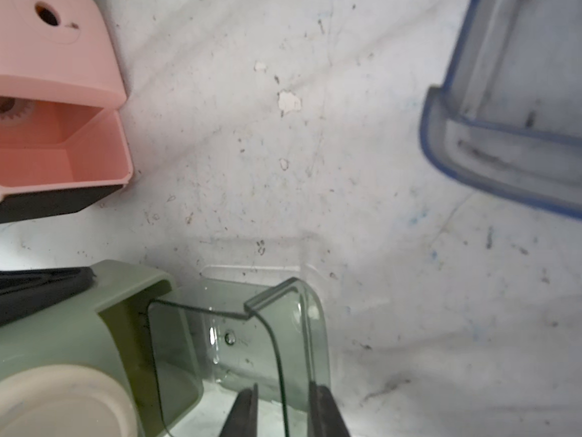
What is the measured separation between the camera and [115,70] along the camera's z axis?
5.40 inches

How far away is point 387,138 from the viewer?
9.4 cm

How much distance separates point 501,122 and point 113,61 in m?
0.142

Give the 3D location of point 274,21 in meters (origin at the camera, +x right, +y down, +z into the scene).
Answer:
(-0.005, -0.058, 0.105)

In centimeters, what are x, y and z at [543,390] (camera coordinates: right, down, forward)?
(6.3, 4.0, 8.6)

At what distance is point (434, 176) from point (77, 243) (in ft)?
0.605

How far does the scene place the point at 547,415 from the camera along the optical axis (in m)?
0.086

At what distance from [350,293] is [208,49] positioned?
0.093m

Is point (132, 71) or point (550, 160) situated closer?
point (550, 160)

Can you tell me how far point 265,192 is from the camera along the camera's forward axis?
117 mm

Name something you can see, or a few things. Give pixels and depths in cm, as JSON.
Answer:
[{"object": "green sharpener", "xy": [14, 382], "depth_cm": 8.1}, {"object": "pink sharpener", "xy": [14, 60], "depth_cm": 10.6}]

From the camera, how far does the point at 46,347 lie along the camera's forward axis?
9.3 cm

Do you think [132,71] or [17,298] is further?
[132,71]

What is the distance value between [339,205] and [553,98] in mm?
56

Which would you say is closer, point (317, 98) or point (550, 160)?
point (550, 160)

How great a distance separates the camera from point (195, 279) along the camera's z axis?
0.141 meters

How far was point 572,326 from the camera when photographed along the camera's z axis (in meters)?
0.081

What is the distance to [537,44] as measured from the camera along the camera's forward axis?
2.94 inches
